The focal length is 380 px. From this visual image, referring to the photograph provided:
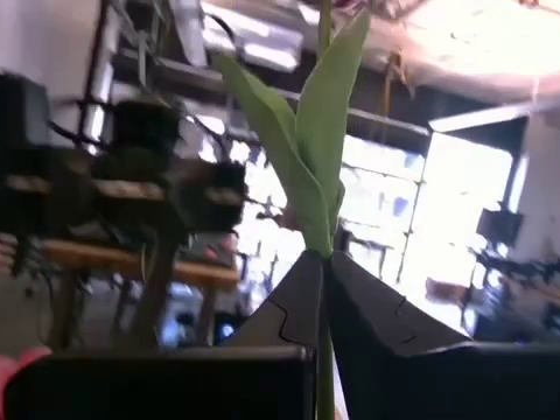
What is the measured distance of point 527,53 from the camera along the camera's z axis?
3.52 m

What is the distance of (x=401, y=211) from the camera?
4.67 m

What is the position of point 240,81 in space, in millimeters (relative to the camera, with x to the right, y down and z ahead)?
(-14, -46, 136)

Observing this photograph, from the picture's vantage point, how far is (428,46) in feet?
12.39

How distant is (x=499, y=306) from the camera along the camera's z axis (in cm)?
366.6

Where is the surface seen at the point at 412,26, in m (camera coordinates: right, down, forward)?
(1.264, -1.754, 3.541)

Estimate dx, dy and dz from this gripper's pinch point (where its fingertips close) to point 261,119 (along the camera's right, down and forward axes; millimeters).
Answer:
(-21, -49, 22)

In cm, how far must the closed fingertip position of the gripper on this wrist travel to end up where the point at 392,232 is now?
479.9

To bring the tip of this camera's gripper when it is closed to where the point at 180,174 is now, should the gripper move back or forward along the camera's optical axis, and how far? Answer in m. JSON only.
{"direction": "forward", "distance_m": 0.215}

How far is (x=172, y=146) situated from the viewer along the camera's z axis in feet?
1.15

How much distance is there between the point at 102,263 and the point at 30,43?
355.1 cm

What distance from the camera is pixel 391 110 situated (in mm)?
4567

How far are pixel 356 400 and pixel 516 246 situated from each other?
186.29 inches

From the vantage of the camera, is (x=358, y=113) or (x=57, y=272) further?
(x=358, y=113)

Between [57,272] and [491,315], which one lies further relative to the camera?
[491,315]

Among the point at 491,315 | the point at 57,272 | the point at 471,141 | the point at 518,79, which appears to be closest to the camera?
the point at 57,272

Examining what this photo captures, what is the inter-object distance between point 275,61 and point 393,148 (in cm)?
175.2

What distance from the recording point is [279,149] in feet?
0.41

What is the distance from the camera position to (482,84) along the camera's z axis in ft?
13.95

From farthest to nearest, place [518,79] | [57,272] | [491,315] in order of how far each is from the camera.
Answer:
[518,79] > [491,315] > [57,272]

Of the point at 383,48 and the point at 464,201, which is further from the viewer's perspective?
the point at 464,201

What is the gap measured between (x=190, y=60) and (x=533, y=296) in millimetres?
4135

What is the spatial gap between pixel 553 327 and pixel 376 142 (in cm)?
262.1

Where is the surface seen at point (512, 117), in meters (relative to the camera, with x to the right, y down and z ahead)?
(2.758, -1.099, 4.352)

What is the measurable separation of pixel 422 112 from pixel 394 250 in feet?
5.68

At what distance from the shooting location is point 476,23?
3.31 m

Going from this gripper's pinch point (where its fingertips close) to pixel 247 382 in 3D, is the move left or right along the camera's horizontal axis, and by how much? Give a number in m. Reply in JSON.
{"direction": "left", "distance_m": 0.018}
